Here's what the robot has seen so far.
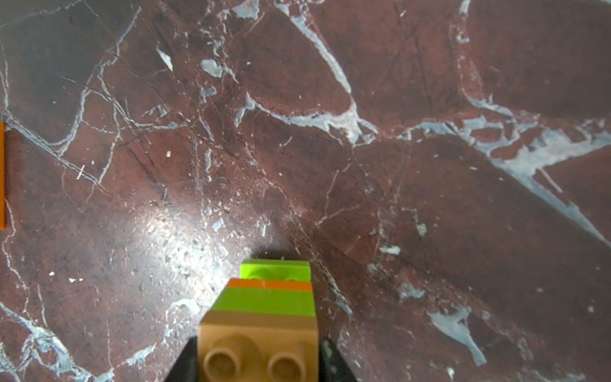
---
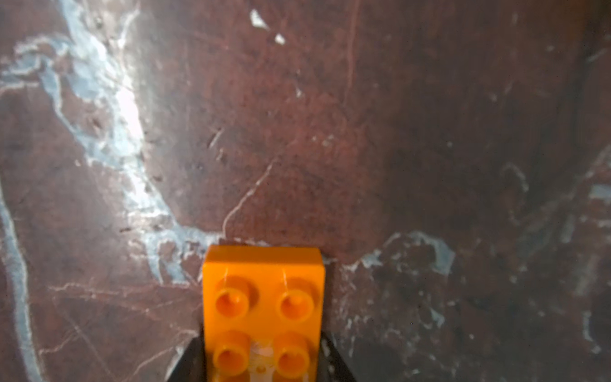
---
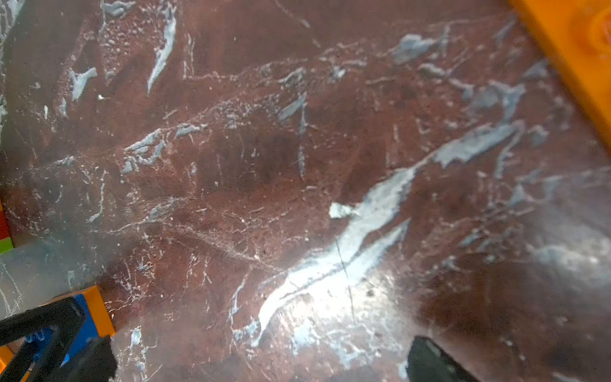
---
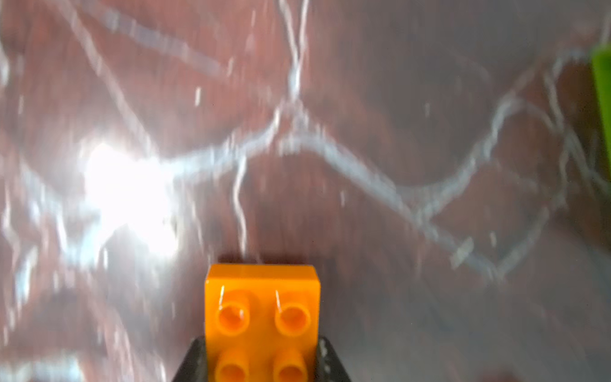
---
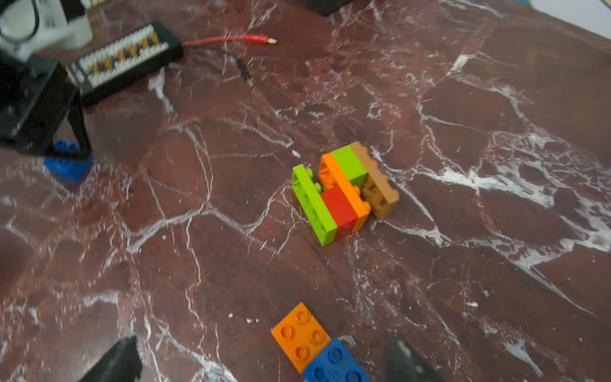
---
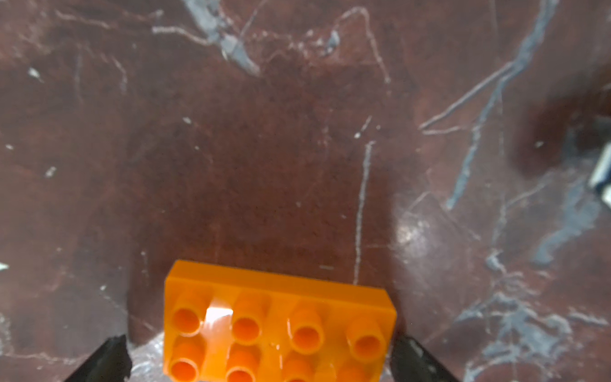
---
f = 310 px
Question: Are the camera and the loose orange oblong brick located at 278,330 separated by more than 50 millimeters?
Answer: Yes

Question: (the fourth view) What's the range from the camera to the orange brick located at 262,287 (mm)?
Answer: 83 millimeters

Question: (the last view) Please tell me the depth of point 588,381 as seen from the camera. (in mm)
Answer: 114 millimeters

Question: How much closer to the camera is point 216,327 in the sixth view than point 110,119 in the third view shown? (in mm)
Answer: 59 millimeters

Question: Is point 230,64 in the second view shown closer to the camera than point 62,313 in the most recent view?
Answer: Yes

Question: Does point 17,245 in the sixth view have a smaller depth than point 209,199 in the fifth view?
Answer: Yes

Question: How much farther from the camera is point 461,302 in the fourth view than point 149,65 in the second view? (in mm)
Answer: 41 millimeters

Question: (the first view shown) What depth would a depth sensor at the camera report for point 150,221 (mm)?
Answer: 156 millimeters

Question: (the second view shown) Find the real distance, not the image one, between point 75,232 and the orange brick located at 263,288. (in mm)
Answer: 56 millimeters

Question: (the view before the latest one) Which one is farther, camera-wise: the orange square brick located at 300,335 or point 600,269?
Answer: Point 600,269

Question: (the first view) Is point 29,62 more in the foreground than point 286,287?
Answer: No

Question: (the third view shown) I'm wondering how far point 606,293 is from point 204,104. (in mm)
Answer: 140 millimeters

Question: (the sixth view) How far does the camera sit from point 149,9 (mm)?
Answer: 70 millimeters

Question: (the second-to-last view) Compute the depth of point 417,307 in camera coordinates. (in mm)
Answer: 262 millimeters

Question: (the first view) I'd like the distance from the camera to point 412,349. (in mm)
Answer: 144 millimeters

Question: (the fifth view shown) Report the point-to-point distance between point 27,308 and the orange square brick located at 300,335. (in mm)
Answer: 229 millimeters

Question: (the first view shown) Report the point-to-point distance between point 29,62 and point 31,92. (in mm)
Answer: 18 millimeters

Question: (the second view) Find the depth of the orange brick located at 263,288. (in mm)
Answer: 80 millimeters

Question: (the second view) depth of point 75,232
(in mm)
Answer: 79 millimeters

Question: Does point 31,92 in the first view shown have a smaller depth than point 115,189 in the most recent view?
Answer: No

